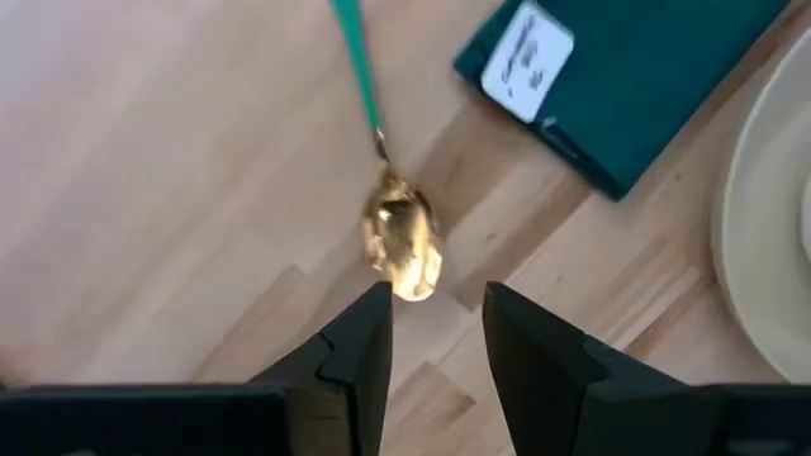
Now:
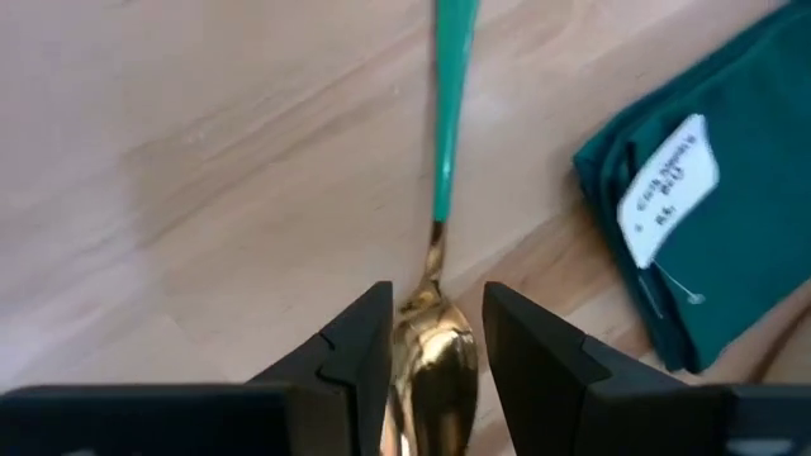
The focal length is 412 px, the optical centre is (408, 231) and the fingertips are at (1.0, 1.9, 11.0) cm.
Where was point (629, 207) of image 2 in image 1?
[492, 81]
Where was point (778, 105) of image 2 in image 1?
out of view
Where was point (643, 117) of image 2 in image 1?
[489, 21]
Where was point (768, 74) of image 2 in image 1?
out of view
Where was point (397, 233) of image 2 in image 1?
[358, 150]
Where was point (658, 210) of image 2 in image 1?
[527, 78]
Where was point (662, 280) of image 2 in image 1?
[555, 126]
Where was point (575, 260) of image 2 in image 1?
[495, 136]
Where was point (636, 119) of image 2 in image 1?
[486, 24]
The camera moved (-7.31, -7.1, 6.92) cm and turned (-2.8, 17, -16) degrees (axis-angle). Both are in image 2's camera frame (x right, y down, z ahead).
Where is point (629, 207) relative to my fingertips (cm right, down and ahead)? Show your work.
Same point in image 1: (492, 81)
Lens distortion: small
Without the rotation = (492, 81) rotated by (2.8, -17, 16) degrees = (411, 75)
Shift in x = 411 - 629 = -218 px
Pixels from centre = 411 - 408 = 3 px
Depth = (focal length * move right - pixels from centre * move ahead) / shift = (412 * (-7.31) - 3 * 6.92) / (-218) = (-3011.72 - 20.76) / (-218) = -3032.48 / (-218) = 13.9 cm
Right of the camera = (x - centre x) * depth / focal length = (629 - 408) * 13.9 / 412 = 7.5 cm
Down from the camera = (y - centre y) * depth / focal length = (207 - 231) * 13.9 / 412 = -0.8 cm
Offset = (right, down, depth) - fingertips = (7.5, -0.8, 13.9) - (1.0, 1.9, 11.0) = (6.5, -2.7, 2.9) cm
Between the fingers? no
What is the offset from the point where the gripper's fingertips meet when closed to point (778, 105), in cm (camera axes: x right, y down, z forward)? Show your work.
Same point in image 1: out of view, so can't triangulate
Depth by eye: about 16.2 cm
Right of the camera: about 14.8 cm
Down from the camera: about -5.0 cm
Offset = (right, down, depth) - fingertips = (14.8, -5.0, 16.2) - (1.0, 1.9, 11.0) = (13.8, -6.9, 5.2) cm
Between the fingers? no
